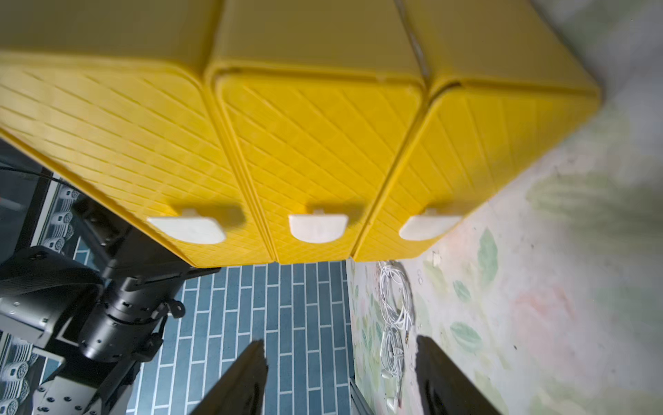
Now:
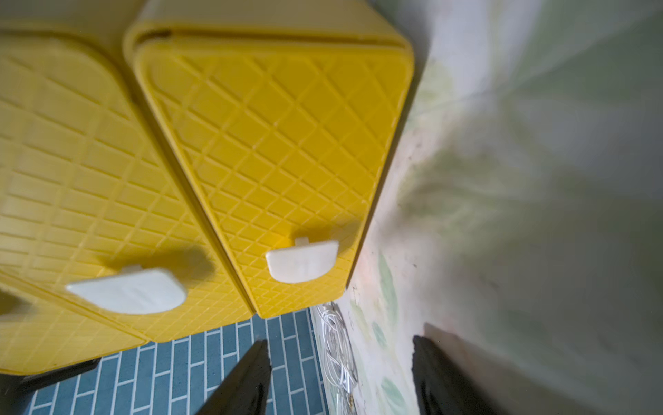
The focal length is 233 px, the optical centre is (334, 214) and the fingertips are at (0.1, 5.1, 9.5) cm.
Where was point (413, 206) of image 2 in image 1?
[546, 204]
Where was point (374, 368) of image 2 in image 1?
[445, 314]
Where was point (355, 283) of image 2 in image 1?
[438, 249]
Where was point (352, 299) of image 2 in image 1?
[427, 260]
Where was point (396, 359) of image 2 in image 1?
[480, 310]
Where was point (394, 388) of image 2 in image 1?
[470, 330]
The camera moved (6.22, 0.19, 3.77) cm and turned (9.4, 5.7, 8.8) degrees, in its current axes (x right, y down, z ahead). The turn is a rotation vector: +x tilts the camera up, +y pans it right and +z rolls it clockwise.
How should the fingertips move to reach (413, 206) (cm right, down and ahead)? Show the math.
In image 1: (546, 204)
Lens distortion: small
Without the rotation = (546, 204) rotated by (-9.4, -5.7, -8.8) degrees = (506, 213)
Disparity in x = 506 - 413 = 93 px
Pixels from centre = 506 - 334 = 172 px
Depth = (focal length × move right - pixels from centre × move ahead) / disparity = (233 × 6.22 - 172 × 3.77) / 93 = (1449.26 - 648.44) / 93 = 800.82 / 93 = 8.6 cm
Right of the camera = (x - centre x) × depth / focal length = (413 - 334) × 8.6 / 233 = 2.9 cm
Down from the camera = (y - centre y) × depth / focal length = (206 - 214) × 8.6 / 233 = -0.3 cm
Offset = (right, down, depth) - fingertips = (2.9, -0.3, 8.6) - (0.1, 5.1, 9.5) = (2.8, -5.4, -0.9) cm
Between the fingers? no
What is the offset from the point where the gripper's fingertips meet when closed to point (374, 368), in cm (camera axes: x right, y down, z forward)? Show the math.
In image 1: (445, 314)
Lens distortion: small
Without the rotation = (445, 314) rotated by (-9.4, -5.7, -8.8) degrees = (443, 339)
Disparity in x = 443 - 374 = 69 px
Pixels from centre = 443 - 334 = 109 px
Depth = (focal length × move right - pixels from centre × move ahead) / disparity = (233 × 6.22 - 109 × 3.77) / 69 = (1449.26 - 410.93) / 69 = 1038.33 / 69 = 15.0 cm
Right of the camera ≈ 2.6 cm
Down from the camera ≈ 9.1 cm
Offset = (right, down, depth) - fingertips = (2.6, 9.1, 15.0) - (0.1, 5.1, 9.5) = (2.5, 4.0, 5.5) cm
Between the fingers? no
